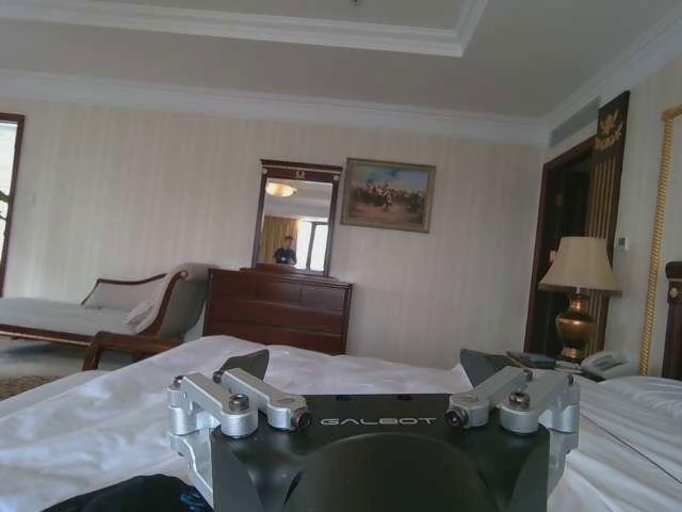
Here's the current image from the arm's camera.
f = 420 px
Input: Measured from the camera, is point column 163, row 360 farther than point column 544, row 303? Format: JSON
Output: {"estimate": false}
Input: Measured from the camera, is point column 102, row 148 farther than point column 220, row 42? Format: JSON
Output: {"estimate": true}
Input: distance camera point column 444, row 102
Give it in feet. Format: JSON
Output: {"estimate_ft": 11.4}
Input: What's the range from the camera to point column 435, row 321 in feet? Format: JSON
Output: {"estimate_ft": 12.0}
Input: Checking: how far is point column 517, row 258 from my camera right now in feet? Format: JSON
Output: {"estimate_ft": 11.9}
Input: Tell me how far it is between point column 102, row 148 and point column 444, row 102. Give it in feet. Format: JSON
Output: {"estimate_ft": 10.1}
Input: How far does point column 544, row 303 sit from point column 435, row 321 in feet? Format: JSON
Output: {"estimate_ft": 2.9}
